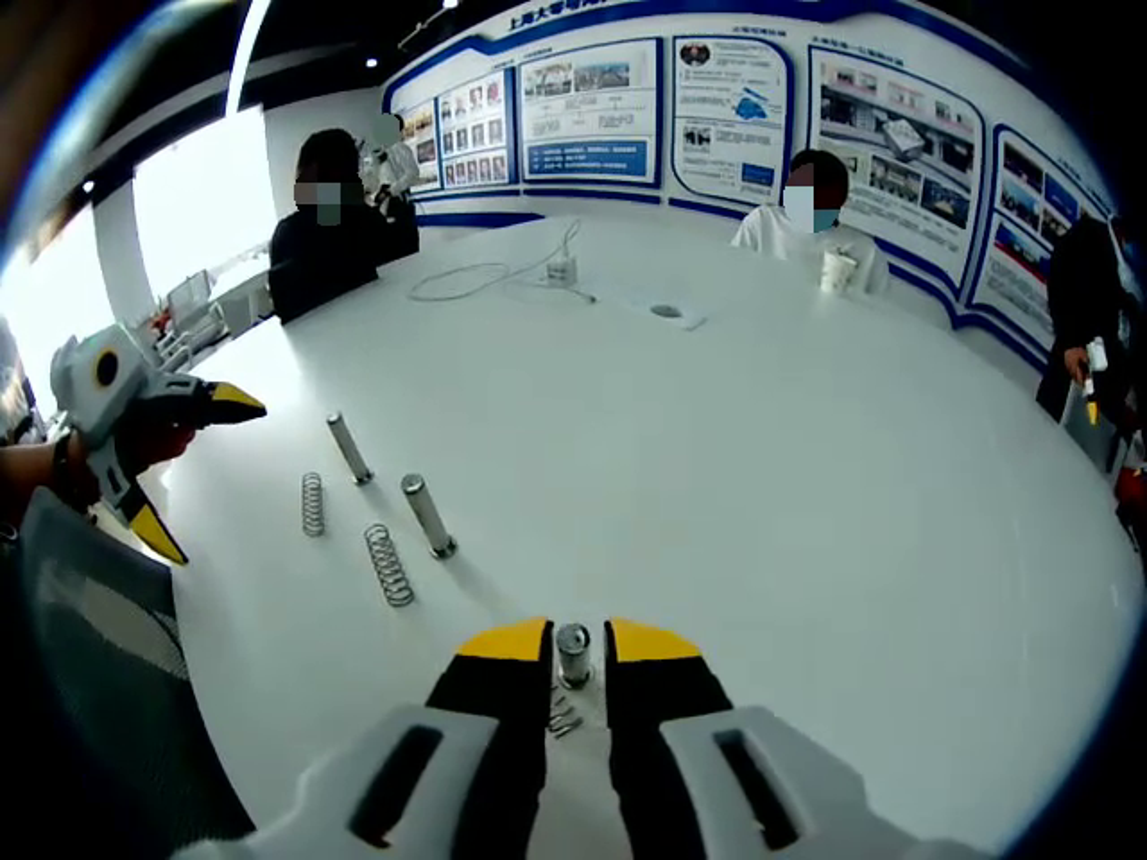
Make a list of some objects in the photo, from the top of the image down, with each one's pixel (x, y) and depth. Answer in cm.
- white paper cup: [837, 269], 55.0 cm
- white power adapter: [561, 271], 48.9 cm
- metal spring: [312, 511], 21.5 cm
- metal spring: [398, 592], 17.8 cm

